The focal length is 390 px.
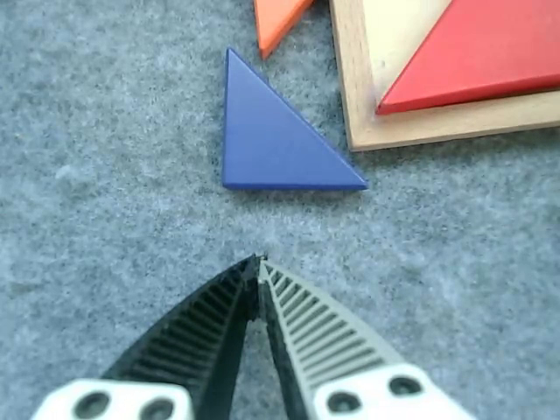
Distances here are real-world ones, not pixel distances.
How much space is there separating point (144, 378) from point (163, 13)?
0.122m

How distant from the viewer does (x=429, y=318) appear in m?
0.130

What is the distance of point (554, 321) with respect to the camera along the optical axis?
0.423ft

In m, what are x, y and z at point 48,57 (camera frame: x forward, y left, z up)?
(0.142, 0.083, 0.055)

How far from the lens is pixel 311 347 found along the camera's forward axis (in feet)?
0.285

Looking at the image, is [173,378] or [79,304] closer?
[173,378]

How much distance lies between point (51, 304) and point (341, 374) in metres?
0.106

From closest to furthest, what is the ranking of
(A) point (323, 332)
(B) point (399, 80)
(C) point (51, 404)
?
(C) point (51, 404) → (A) point (323, 332) → (B) point (399, 80)

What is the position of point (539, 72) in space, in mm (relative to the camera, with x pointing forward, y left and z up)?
(125, -82, 44)

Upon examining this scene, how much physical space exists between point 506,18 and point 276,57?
74mm

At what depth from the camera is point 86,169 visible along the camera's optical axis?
139mm

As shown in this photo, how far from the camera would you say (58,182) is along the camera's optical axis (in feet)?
0.455

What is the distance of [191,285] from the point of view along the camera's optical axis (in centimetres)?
13.4

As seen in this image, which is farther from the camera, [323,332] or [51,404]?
[323,332]

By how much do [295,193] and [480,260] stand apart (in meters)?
0.065

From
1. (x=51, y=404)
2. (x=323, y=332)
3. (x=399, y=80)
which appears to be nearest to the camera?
(x=51, y=404)

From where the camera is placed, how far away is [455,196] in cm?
13.3

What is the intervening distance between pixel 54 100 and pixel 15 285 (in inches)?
2.60

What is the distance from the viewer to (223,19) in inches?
5.55

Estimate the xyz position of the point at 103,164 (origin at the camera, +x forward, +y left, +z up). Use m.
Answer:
(0.139, 0.061, 0.016)

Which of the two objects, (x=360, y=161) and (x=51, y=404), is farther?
(x=360, y=161)

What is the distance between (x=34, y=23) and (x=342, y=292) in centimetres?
14.6

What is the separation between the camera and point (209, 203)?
13.6 centimetres
